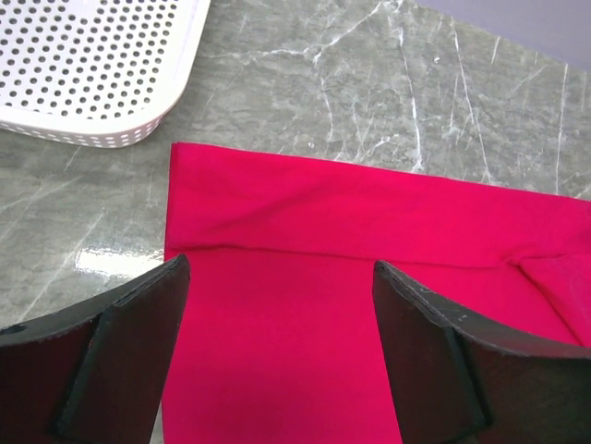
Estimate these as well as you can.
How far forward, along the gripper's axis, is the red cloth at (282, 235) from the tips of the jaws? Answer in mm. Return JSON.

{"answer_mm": 143}

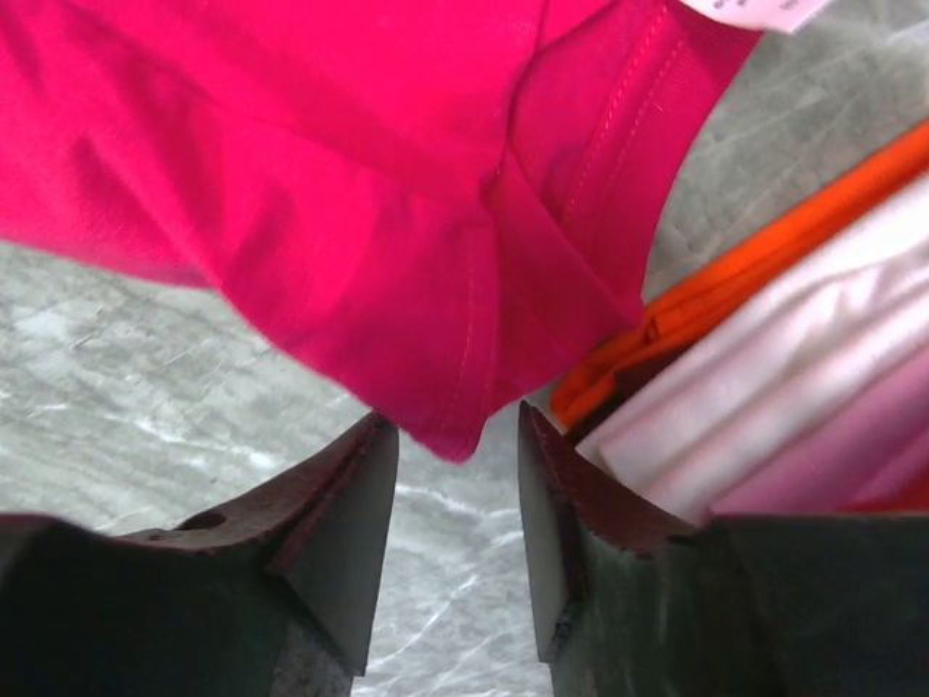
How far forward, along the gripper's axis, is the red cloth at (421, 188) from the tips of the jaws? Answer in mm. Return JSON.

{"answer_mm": 17}

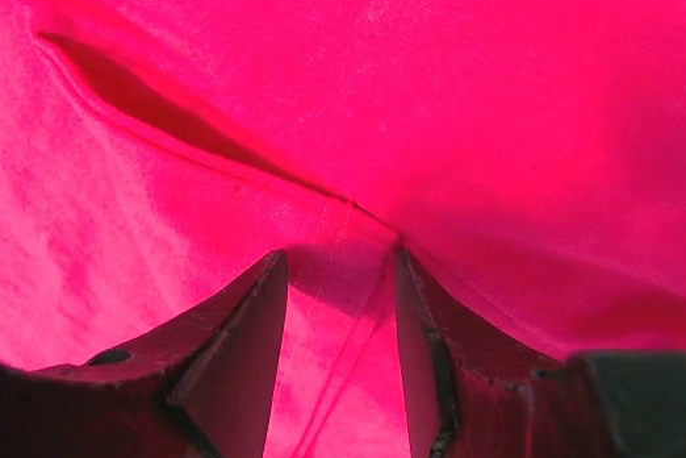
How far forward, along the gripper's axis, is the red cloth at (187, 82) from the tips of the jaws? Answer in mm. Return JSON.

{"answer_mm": 31}

